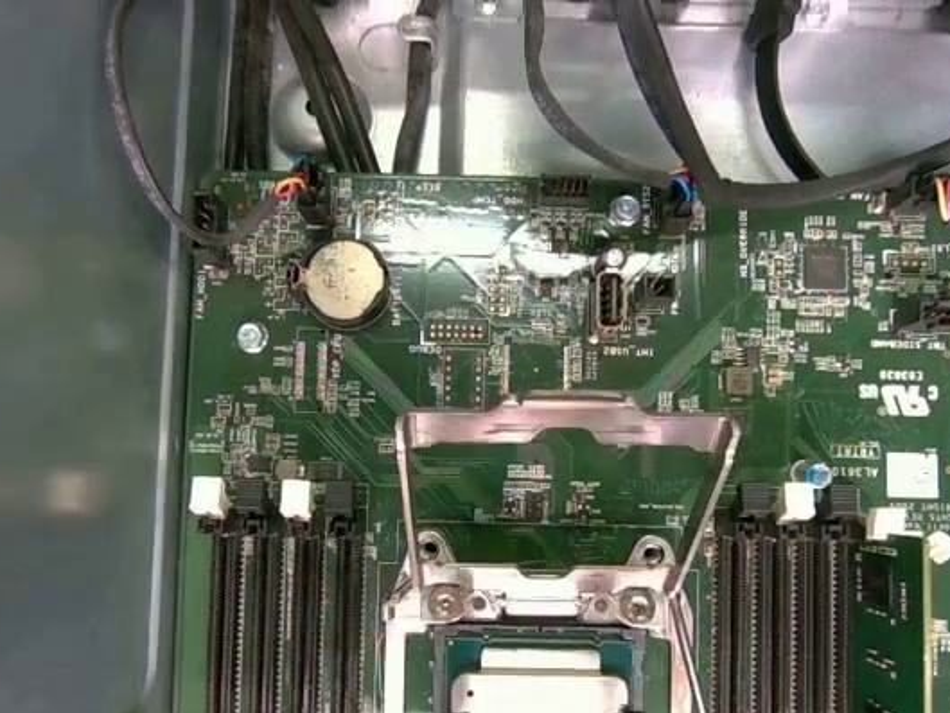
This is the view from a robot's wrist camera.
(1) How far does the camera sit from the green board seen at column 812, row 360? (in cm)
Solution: around 18.1 cm
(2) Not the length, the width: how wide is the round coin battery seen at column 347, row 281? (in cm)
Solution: around 2.1 cm
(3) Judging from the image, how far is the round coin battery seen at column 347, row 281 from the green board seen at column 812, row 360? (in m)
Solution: around 0.119 m
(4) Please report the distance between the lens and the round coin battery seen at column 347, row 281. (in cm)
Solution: around 17.5 cm
